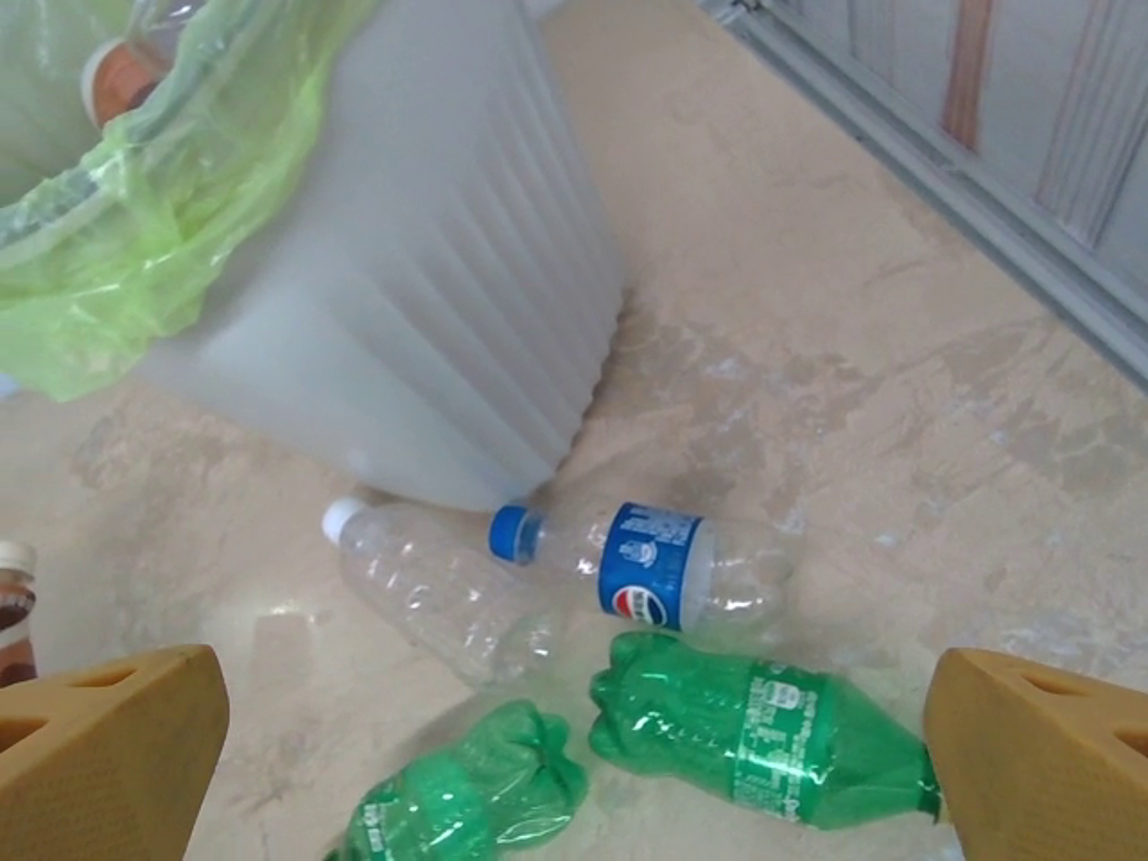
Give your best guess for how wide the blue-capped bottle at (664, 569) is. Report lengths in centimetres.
about 5.4 centimetres
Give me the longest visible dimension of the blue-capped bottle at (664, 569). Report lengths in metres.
about 0.152 metres
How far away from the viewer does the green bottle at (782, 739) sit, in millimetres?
about 275 millimetres
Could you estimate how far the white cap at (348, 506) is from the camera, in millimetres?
about 429 millimetres
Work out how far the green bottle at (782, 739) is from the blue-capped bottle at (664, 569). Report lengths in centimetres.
about 8.6 centimetres
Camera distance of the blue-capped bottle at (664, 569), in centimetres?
about 32.6 centimetres
